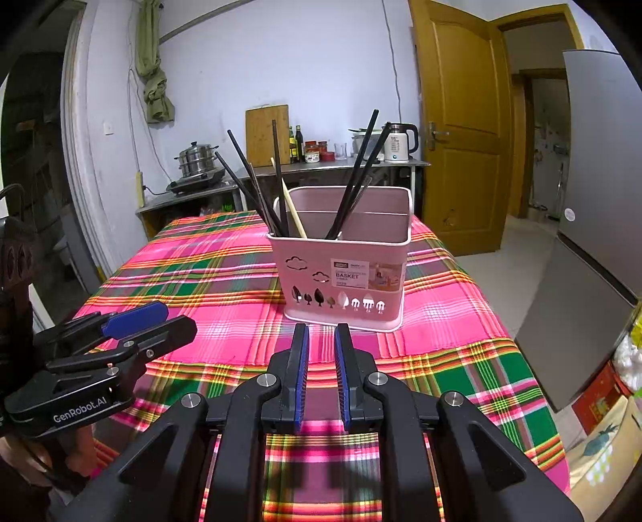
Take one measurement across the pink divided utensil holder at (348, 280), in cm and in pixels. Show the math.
Physical size ≈ 13.7 cm
Edge pixels: (271, 247), (406, 261)
Size in pixels = √((406 − 271)² + (261 − 247)²) = 136 px
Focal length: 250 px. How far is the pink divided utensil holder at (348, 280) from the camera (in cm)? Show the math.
Distance from the camera = focal length × physical size / size in pixels = 250 × 13.7 / 136 = 25.2 cm
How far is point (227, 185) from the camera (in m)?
1.274
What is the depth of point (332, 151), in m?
1.583
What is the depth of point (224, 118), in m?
1.438
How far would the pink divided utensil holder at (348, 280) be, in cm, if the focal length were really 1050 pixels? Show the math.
Distance from the camera = focal length × physical size / size in pixels = 1050 × 13.7 / 136 = 105.8 cm
